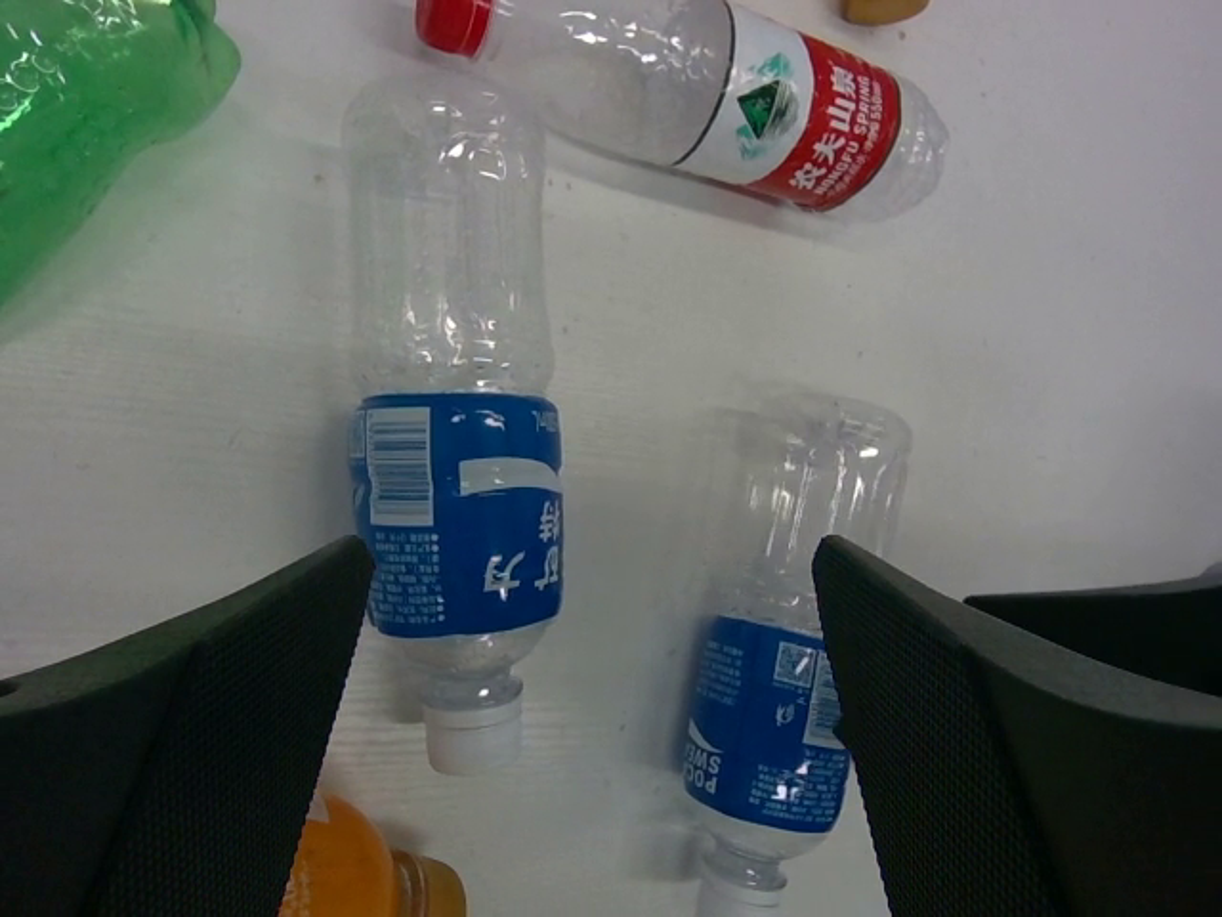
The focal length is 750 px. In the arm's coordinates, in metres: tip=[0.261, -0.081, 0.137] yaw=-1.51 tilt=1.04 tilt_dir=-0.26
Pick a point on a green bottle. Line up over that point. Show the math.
Green bottle: pixel (104, 77)
Going straight down, the gripper lands at: (473, 575)
Gap right in the picture ~ -0.096 m
Gap up in the picture ~ 0.123 m
Picture right, in the arm's axes = (cos(yaw), sin(yaw)) = (cos(-1.51), sin(-1.51)) = (0.061, -0.998)
Picture up, in the arm's axes = (-sin(yaw), cos(yaw)) = (0.998, 0.061)
Move = gap right * picture right + gap up * picture up = -0.096 * (0.061, -0.998) + 0.123 * (0.998, 0.061) = (0.117, 0.103) m
New position = tip + move = (0.261, -0.081) + (0.117, 0.103) = (0.378, 0.022) m
Length of the move = sqrt(0.117**2 + 0.103**2) = 0.156 m
Lined up to begin with (within 0.02 m)? 0.156 >= 0.02, so no
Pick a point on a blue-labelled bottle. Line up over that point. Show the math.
Blue-labelled bottle: pixel (455, 428)
Going straight down, the gripper lands at: (473, 575)
Gap right in the picture ~ -0.007 m
Gap up in the picture ~ 0.040 m
Picture right, in the arm's axes = (cos(yaw), sin(yaw)) = (cos(-1.51), sin(-1.51)) = (0.061, -0.998)
Picture up, in the arm's axes = (-sin(yaw), cos(yaw)) = (0.998, 0.061)
Move = gap right * picture right + gap up * picture up = -0.007 * (0.061, -0.998) + 0.040 * (0.998, 0.061) = (0.039, 0.009) m
New position = tip + move = (0.261, -0.081) + (0.039, 0.009) = (0.300, -0.072) m
Length of the move = sqrt(0.039**2 + 0.009**2) = 0.040 m
Lined up to begin with (within 0.02 m)? 0.040 >= 0.02, so no
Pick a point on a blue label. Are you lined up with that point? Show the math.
Blue label: pixel (455, 472)
Going straight down, the gripper lands at: (473, 575)
Gap right in the picture ~ -0.006 m
Gap up in the picture ~ 0.028 m
Picture right, in the arm's axes = (cos(yaw), sin(yaw)) = (cos(-1.51), sin(-1.51)) = (0.061, -0.998)
Picture up, in the arm's axes = (-sin(yaw), cos(yaw)) = (0.998, 0.061)
Move = gap right * picture right + gap up * picture up = -0.006 * (0.061, -0.998) + 0.028 * (0.998, 0.061) = (0.028, 0.008) m
New position = tip + move = (0.261, -0.081) + (0.028, 0.008) = (0.289, -0.073) m
Length of the move = sqrt(0.028**2 + 0.008**2) = 0.029 m
Lined up (within 0.02 m)? 0.029 >= 0.02, so no
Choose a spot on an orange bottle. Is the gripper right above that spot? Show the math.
Orange bottle: pixel (346, 874)
Going straight down, the gripper lands at: (473, 575)
Gap right in the picture ~ -0.029 m
Gap up in the picture ~ -0.078 m
Picture right, in the arm's axes = (cos(yaw), sin(yaw)) = (cos(-1.51), sin(-1.51)) = (0.061, -0.998)
Picture up, in the arm's axes = (-sin(yaw), cos(yaw)) = (0.998, 0.061)
Move = gap right * picture right + gap up * picture up = -0.029 * (0.061, -0.998) + (-0.078) * (0.998, 0.061) = (-0.080, 0.024) m
New position = tip + move = (0.261, -0.081) + (-0.080, 0.024) = (0.181, -0.057) m
Length of the move = sqrt((-0.080)**2 + 0.024**2) = 0.084 m
Lined up (within 0.02 m)? 0.084 >= 0.02, so no
